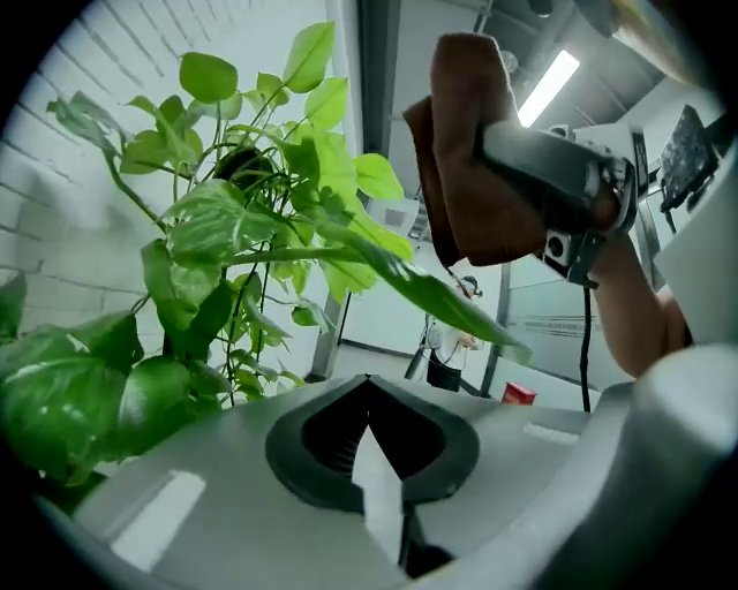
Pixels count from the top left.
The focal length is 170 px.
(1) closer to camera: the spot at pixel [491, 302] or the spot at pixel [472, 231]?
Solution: spot at pixel [472, 231]
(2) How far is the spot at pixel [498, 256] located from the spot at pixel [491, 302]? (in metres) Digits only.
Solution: 3.29
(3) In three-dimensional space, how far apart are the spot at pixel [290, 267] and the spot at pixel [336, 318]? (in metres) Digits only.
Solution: 1.62
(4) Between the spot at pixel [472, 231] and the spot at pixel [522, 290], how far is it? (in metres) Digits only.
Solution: 2.89
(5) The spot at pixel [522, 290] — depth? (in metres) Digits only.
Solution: 2.03
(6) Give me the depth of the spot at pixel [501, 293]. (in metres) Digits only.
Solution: 2.39
